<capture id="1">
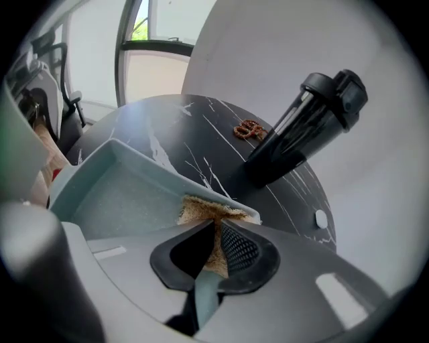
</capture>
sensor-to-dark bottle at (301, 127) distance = 0.10m.
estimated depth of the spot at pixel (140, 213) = 0.09m.
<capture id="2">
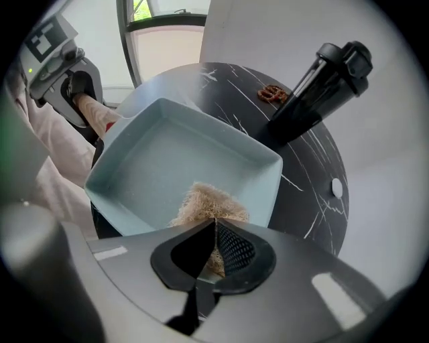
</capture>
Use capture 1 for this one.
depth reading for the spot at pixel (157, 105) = 0.22m.
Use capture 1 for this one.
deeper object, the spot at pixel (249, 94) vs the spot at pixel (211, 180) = The spot at pixel (249, 94).
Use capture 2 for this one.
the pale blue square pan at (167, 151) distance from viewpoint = 0.13m.
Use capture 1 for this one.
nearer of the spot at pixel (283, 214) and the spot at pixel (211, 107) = The spot at pixel (283, 214).
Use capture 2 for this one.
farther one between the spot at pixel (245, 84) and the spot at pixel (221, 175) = The spot at pixel (245, 84).
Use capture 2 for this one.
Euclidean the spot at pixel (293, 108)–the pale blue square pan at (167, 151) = 0.22m.
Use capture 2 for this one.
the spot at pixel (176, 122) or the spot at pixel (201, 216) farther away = The spot at pixel (176, 122).
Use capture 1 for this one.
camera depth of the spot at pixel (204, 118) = 0.25m.
